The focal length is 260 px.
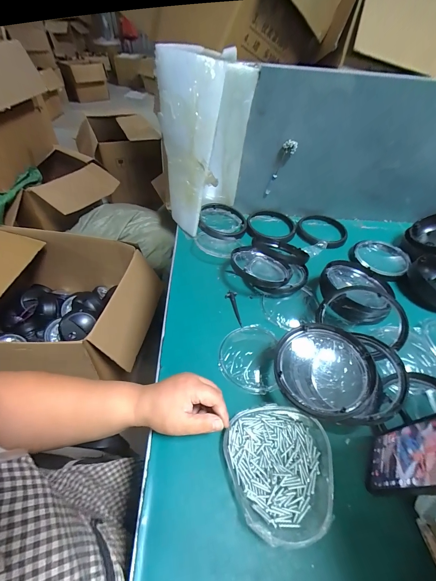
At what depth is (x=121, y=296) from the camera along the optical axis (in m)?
1.022

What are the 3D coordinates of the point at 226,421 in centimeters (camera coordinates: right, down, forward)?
(1.2, 17.7, 35.4)

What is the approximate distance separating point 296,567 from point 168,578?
0.143 meters

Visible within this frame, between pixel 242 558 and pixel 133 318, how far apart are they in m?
0.873

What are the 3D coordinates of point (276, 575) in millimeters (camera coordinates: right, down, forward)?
(65, 316, 291)

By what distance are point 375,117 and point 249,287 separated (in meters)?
0.496

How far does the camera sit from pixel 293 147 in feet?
2.081

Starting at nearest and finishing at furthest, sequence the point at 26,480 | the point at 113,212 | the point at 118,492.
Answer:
the point at 26,480 < the point at 118,492 < the point at 113,212

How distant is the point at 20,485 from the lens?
233 millimetres

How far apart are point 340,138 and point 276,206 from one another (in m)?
0.220

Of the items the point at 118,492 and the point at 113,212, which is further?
the point at 113,212

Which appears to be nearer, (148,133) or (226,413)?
(226,413)

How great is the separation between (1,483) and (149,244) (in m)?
1.254

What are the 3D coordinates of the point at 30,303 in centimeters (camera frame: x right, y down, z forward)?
(-77.7, 5.3, 108.3)

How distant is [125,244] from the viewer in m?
1.027

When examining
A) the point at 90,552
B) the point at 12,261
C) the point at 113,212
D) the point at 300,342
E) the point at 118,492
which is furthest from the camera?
the point at 113,212

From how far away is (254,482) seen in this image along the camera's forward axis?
333 mm

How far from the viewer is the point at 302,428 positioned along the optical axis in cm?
37.8

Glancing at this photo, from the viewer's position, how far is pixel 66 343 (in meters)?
0.738

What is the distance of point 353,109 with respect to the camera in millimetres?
591

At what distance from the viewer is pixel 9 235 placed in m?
1.056

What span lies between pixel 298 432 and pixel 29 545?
31.3 centimetres

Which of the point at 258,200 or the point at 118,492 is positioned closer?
the point at 118,492
